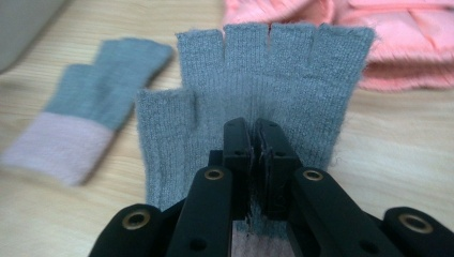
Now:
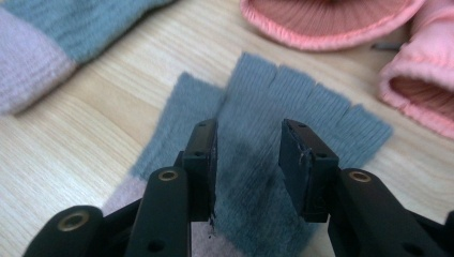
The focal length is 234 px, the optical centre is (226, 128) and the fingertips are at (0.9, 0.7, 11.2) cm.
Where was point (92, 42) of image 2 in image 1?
[120, 112]
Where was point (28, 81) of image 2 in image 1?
[86, 155]
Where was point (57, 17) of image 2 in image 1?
[89, 104]
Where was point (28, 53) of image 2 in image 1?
[78, 135]
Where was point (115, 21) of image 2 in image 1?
[131, 93]
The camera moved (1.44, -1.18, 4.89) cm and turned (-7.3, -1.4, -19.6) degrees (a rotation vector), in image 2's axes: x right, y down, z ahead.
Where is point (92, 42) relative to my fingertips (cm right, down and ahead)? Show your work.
Same point in image 1: (120, 112)
Lens distortion: small
Without the rotation = (120, 112) rotated by (7.3, 1.4, 19.6) degrees = (141, 48)
Parallax in x = 141 - 92 = 49 px
Pixels from centre = 141 - 226 = -85 px
Depth = (focal length · move right - pixels from centre · move ahead) / parallax = (234 · 1.44 - (-85) · 4.89) / 49 = (336.96 - (-415.65)) / 49 = 752.61 / 49 = 15.4 cm
Right of the camera = (x - centre x) · depth / focal length = (92 - 226) · 15.4 / 234 = -8.8 cm
Down from the camera = (y - centre y) · depth / focal length = (42 - 128) · 15.4 / 234 = -5.7 cm
Offset = (right, down, depth) - fingertips = (-8.8, -5.7, 15.4) - (0.9, 0.7, 11.2) = (-9.7, -6.4, 4.2) cm
If I closed now, would that point be between the fingertips? no
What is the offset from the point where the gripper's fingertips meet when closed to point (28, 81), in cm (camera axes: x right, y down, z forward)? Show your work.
Same point in image 1: (86, 155)
Lens distortion: small
Without the rotation = (86, 155) rotated by (7.3, 1.4, 19.6) degrees = (97, 78)
Parallax in x = 97 - 28 = 69 px
Pixels from centre = 97 - 226 = -129 px
Depth = (focal length · move right - pixels from centre · move ahead) / parallax = (234 · 1.44 - (-129) · 4.89) / 69 = (336.96 - (-630.81)) / 69 = 967.77 / 69 = 14.0 cm
Right of the camera ≈ -12.0 cm
Down from the camera ≈ -2.8 cm
Offset = (right, down, depth) - fingertips = (-12.0, -2.8, 14.0) - (0.9, 0.7, 11.2) = (-12.9, -3.5, 2.8) cm
If I closed now, would that point be between the fingertips? no
